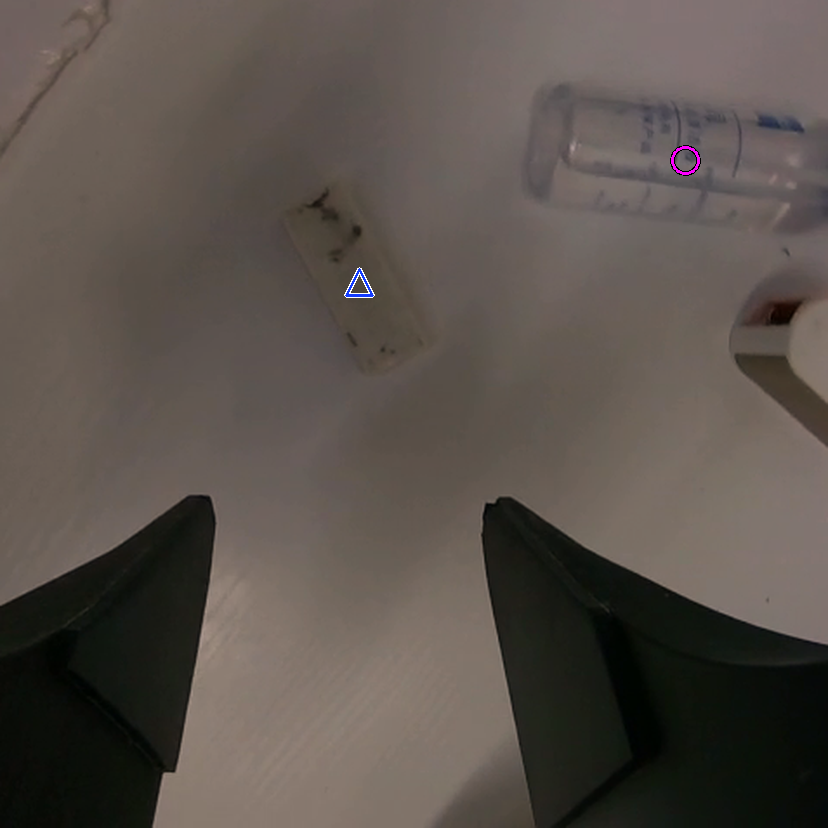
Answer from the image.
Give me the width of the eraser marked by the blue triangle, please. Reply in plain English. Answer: Best guess: 2.3 cm.
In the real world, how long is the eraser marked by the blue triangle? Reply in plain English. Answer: 5.3 cm.
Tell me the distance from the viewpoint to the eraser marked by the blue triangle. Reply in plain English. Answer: Its depth is about 19.8 cm.
